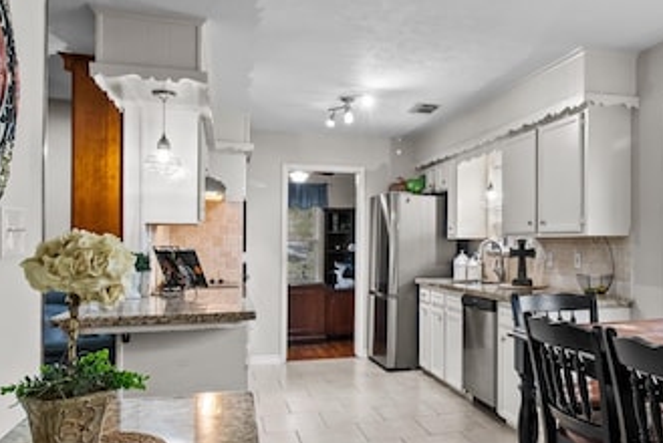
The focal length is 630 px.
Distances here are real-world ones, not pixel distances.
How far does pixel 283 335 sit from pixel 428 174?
2.36m

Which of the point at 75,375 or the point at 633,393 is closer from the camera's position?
the point at 75,375

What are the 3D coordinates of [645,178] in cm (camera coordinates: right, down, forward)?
(196, -28, 367)

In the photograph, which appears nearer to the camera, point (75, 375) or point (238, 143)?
point (75, 375)

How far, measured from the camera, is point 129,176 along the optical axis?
12.8ft

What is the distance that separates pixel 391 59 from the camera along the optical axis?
4326 millimetres

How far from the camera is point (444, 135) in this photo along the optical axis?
20.8 ft

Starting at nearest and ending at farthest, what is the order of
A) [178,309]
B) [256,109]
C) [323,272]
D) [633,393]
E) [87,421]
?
1. [87,421]
2. [633,393]
3. [178,309]
4. [256,109]
5. [323,272]

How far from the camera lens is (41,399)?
123 cm

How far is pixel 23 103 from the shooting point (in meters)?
1.73

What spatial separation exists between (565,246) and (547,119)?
102 centimetres

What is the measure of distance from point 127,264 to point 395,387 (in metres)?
4.53

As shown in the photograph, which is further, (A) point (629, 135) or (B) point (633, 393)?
(A) point (629, 135)

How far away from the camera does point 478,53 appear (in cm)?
407

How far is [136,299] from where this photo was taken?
3930 mm

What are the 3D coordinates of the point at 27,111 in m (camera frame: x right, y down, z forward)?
(-0.74, -0.27, 1.76)

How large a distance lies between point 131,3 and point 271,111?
268cm

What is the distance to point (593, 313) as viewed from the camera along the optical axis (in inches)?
120

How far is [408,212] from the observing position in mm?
6357

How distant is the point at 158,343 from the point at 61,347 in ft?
4.85

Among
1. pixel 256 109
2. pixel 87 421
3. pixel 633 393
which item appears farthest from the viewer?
pixel 256 109

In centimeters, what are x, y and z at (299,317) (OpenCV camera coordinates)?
(-37, 125, 831)

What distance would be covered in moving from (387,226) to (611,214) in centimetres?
295
